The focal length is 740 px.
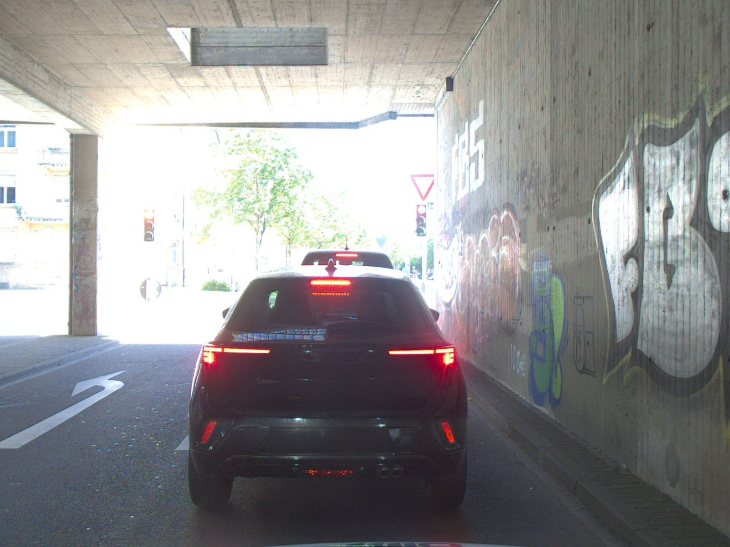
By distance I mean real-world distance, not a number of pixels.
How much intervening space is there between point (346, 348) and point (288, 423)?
1.80 ft

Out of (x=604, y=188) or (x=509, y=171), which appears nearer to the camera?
(x=604, y=188)

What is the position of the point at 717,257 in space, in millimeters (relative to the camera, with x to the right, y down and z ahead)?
(2068, -90, 4324)

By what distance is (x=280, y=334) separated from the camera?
14.3 ft

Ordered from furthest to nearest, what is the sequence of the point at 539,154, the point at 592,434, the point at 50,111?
the point at 50,111
the point at 539,154
the point at 592,434

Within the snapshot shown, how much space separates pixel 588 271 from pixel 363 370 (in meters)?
2.99

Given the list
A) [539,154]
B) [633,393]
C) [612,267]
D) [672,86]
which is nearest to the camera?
[672,86]

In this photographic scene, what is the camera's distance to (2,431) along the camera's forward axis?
689cm

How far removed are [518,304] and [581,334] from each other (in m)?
2.25

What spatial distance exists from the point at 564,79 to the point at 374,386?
13.6 feet

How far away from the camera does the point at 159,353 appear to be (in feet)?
44.4

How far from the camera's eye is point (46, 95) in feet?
40.7

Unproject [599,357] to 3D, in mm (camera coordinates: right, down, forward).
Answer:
(1990, 681, 6261)

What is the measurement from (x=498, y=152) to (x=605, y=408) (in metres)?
4.68

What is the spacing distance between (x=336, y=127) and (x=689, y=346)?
45.1ft

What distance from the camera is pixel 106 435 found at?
22.2 feet

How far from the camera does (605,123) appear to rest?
6069mm

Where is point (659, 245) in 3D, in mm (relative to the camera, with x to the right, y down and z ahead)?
(2007, -184, 5029)

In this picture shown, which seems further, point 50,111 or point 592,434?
point 50,111

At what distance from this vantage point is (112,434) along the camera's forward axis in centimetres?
683

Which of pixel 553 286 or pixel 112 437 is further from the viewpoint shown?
pixel 553 286

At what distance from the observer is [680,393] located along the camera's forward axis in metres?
4.74

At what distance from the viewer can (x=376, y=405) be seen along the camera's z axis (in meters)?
4.18
